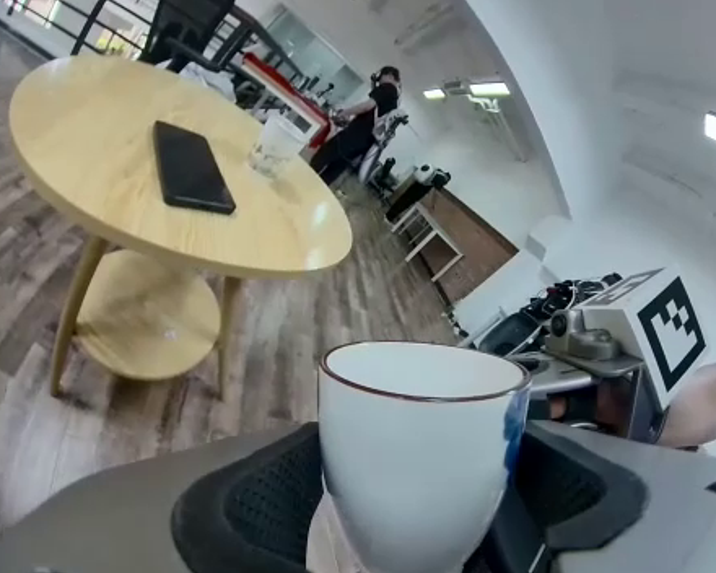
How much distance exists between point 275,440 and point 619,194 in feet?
12.56

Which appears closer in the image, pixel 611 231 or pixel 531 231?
pixel 611 231

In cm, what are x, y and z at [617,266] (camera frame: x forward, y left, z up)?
(162.0, -258.5, 27.4)

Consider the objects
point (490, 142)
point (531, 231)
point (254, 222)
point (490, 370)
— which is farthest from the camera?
point (490, 142)

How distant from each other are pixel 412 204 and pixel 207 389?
4.25 meters

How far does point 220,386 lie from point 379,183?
4605 millimetres

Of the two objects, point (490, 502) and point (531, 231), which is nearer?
point (490, 502)

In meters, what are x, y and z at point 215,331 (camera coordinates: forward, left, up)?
(0.638, 0.382, -0.112)

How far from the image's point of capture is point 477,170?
156.18 inches

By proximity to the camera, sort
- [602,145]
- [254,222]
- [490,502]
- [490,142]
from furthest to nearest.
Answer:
[490,142]
[602,145]
[254,222]
[490,502]

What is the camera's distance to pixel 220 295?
109.1 centimetres

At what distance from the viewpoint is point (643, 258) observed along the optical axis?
4.659 ft

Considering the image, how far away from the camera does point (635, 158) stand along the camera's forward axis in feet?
5.30

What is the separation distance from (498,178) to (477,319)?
100.84 inches

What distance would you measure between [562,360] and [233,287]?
56.2cm

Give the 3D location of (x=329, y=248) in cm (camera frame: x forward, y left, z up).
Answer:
(37.7, 4.3, 5.7)

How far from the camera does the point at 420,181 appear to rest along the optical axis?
408.4 cm

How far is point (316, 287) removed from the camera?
1.69 meters

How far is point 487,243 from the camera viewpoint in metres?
3.24

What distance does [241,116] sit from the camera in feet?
1.75

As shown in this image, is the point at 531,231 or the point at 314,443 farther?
the point at 531,231

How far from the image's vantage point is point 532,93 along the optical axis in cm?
147.9

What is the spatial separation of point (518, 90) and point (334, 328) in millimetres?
2446
